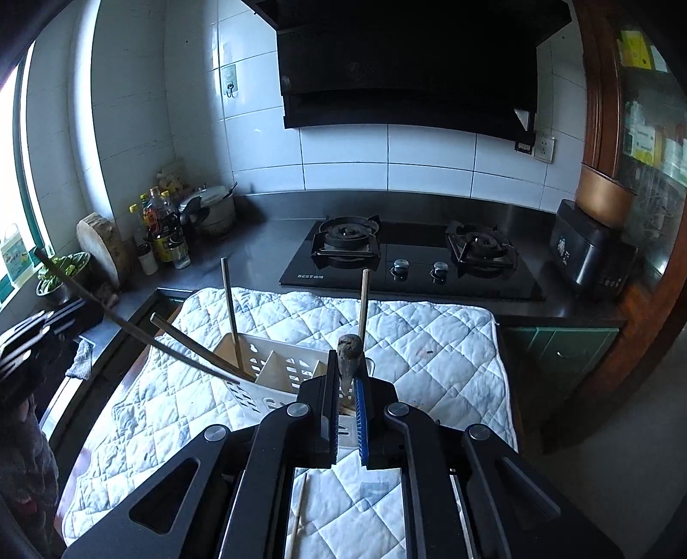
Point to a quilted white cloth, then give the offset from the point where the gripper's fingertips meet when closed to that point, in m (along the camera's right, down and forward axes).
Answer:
[430, 344], offset (0.165, 0.061, 0.347)

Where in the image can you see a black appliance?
(593,254)

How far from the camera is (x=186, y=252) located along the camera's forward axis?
82.9 centimetres

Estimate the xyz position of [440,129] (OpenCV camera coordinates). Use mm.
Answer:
(353, -588, 774)

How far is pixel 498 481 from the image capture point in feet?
0.144

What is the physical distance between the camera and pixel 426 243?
84.3cm

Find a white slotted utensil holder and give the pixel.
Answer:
[279,370]

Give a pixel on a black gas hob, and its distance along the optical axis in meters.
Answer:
[412,262], 0.757 meters

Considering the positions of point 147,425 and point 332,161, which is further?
point 332,161

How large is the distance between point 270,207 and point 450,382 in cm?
96.4

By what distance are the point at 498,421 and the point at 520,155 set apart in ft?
3.107

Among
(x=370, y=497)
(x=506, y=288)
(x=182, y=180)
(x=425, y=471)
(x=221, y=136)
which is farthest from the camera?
(x=182, y=180)

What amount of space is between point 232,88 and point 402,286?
1.017 metres

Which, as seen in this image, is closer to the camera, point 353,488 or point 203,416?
point 353,488

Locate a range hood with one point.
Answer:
(408,65)

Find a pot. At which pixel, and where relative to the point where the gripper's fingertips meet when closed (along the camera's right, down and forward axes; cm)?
[215,211], offset (-49.7, -35.5, 78.5)

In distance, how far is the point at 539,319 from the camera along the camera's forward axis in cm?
54.6

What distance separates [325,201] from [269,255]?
1.120 feet

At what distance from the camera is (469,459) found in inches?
2.25

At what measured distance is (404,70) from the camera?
1.968 ft

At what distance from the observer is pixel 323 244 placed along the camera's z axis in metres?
0.814

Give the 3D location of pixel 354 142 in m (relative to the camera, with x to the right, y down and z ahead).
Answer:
(0.043, -0.558, 0.870)

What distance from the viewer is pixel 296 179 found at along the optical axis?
996 millimetres
